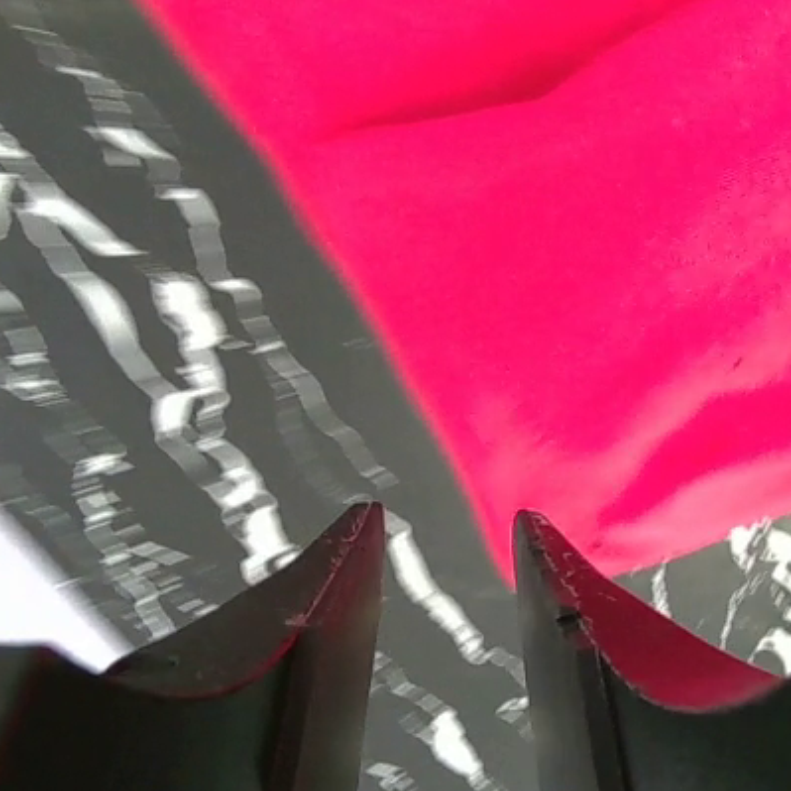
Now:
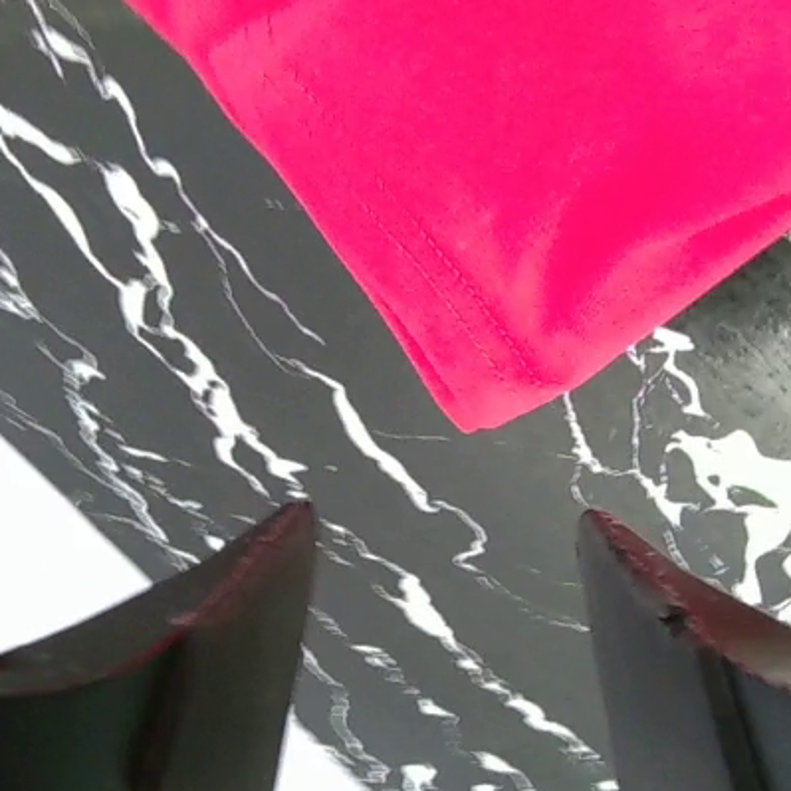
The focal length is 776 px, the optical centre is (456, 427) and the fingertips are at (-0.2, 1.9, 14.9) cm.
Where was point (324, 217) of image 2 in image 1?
[410, 359]
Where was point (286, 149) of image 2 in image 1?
[381, 276]
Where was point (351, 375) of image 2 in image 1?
[423, 521]
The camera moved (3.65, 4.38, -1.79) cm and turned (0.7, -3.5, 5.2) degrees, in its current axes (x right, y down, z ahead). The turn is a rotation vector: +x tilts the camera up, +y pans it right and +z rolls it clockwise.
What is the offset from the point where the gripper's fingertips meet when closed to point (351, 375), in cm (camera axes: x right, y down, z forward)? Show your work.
Match in image 1: (423, 521)
Lens distortion: small
Corrected for the turn = (423, 521) rotated by (-0.7, 3.5, -5.2) degrees = (479, 531)
Shift in y = 531 - 375 = 156 px
Pixels from centre = 531 - 427 = 104 px
Depth = (focal length · move down - pixels from centre · move ahead) / shift = (776 · 4.38 - 104 · (-1.79)) / 156 = (3398.88 - (-186.16)) / 156 = 3585.04 / 156 = 23.0 cm
Right of the camera = (x - centre x) · depth / focal length = (351 - 456) · 23.0 / 776 = -3.1 cm
Down from the camera = (y - centre y) · depth / focal length = (375 - 427) · 23.0 / 776 = -1.5 cm
From the fingertips = (right, down, depth) - fingertips = (-3.1, -1.5, 23.0) - (-0.2, 1.9, 14.9) = (-2.9, -3.4, 8.1) cm
Between the fingers? no
